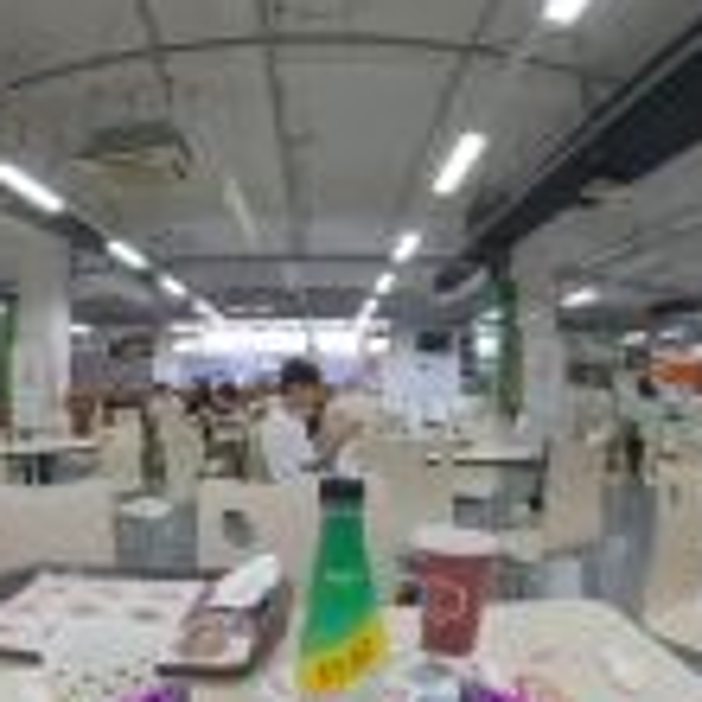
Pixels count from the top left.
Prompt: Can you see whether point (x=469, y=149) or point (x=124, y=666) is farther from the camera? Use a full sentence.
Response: Seen from the camera, of point (x=469, y=149) and point (x=124, y=666) the further one is point (x=469, y=149).

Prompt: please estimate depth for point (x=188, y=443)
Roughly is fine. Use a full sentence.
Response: From the viewpoint of this photo, point (x=188, y=443) is 392 centimetres away.

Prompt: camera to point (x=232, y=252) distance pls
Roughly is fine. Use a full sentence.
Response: The camera sees point (x=232, y=252) at a depth of 784 centimetres.

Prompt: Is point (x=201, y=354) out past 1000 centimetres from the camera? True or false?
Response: False

